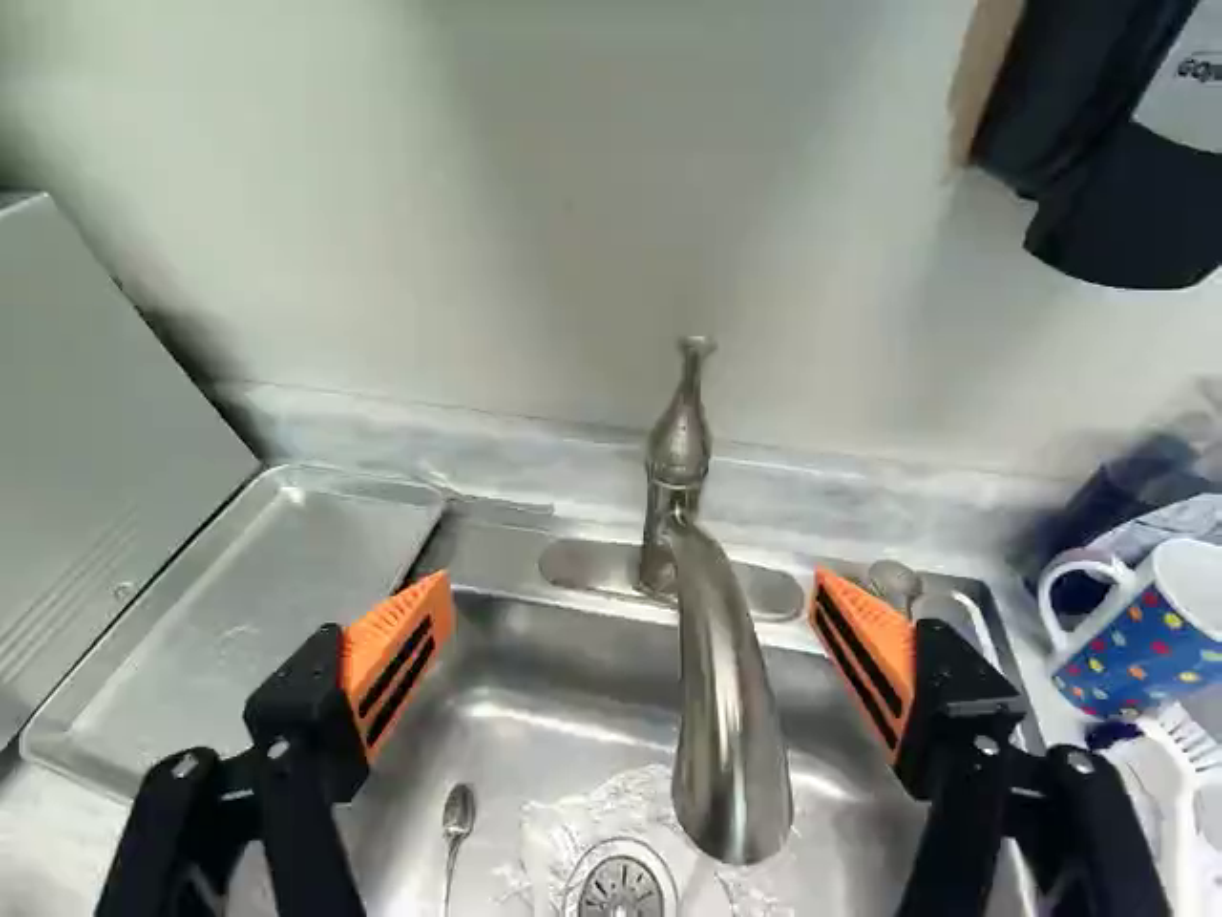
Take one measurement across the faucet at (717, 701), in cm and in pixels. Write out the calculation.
True span ≈ 24.5 cm
Edges: (670, 405), (743, 864)
Span in the image = √((743 − 670)² + (864 − 405)²) = 465 px
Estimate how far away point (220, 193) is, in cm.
35.9
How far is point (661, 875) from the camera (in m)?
0.472
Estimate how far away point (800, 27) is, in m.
0.234
